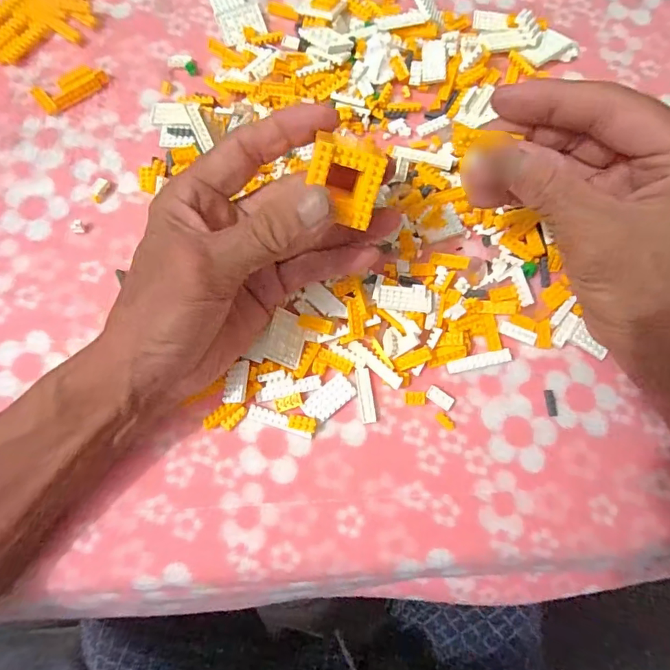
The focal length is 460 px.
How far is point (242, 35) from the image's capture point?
12.99 inches

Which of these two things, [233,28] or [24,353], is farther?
[233,28]

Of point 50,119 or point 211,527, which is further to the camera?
point 50,119

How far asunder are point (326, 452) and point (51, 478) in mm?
138

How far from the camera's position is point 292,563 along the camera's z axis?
0.838 feet

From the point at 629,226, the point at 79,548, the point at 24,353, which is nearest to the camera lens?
the point at 629,226

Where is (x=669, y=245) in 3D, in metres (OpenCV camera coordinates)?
(0.133, -0.036, 0.184)

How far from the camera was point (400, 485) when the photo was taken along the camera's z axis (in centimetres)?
26.5

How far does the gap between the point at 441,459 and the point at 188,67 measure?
1.042 ft

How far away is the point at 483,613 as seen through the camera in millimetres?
403

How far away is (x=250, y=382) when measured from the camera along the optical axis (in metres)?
0.269

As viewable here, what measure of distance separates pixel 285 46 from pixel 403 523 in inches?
13.06

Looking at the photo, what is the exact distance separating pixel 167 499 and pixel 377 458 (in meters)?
0.121

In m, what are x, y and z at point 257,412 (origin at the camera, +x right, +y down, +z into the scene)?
(-0.045, 0.045, 0.271)

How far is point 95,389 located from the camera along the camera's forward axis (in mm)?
204

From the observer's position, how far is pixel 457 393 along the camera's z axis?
0.279 m

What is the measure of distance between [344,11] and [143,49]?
0.148 metres

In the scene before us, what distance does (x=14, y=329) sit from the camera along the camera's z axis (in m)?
0.285

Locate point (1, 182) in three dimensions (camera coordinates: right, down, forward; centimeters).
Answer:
(-22.0, -10.1, 30.3)

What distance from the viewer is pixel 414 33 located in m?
0.323

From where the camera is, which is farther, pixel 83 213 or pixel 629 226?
pixel 83 213

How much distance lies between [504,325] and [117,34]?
1.128ft

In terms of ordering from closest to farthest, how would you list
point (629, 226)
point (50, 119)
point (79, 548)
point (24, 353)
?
point (629, 226)
point (79, 548)
point (24, 353)
point (50, 119)
